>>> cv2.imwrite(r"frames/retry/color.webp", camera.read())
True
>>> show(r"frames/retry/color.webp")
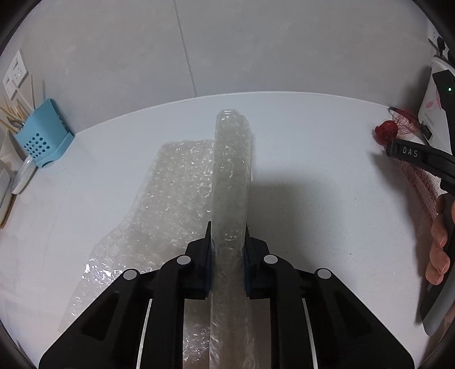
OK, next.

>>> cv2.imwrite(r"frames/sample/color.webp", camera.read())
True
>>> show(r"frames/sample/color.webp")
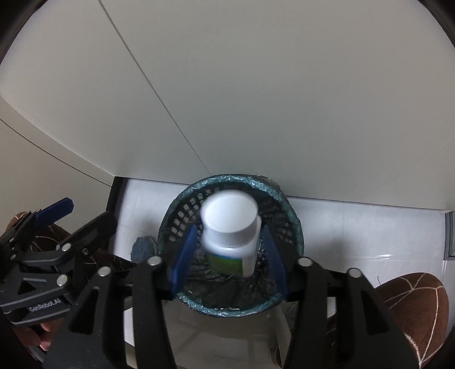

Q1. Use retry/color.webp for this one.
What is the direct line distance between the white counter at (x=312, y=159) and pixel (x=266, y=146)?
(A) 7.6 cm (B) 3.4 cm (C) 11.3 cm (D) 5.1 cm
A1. D

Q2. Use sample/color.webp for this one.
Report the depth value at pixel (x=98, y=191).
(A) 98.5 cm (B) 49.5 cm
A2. B

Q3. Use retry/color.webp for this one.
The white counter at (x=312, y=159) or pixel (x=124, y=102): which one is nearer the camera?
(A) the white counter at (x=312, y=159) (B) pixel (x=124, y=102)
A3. A

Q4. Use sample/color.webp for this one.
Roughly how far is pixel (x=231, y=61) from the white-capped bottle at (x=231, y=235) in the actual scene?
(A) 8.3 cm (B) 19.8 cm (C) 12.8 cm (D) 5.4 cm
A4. C

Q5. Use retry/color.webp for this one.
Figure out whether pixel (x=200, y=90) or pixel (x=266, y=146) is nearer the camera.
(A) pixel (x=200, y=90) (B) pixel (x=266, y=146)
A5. B

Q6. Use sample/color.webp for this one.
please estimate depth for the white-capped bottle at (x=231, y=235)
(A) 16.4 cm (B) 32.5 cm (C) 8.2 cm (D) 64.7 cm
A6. C

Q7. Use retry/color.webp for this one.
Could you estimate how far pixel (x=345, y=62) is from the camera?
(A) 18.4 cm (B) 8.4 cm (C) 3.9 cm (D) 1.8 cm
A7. A

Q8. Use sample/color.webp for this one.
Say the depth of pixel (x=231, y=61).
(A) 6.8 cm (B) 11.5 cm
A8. B

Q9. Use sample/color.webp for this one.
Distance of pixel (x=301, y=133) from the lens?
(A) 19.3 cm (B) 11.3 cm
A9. A

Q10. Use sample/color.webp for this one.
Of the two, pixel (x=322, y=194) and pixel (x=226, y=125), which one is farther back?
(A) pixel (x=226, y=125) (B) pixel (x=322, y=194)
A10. B

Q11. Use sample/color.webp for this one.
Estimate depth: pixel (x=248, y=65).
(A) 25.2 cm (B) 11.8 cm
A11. B

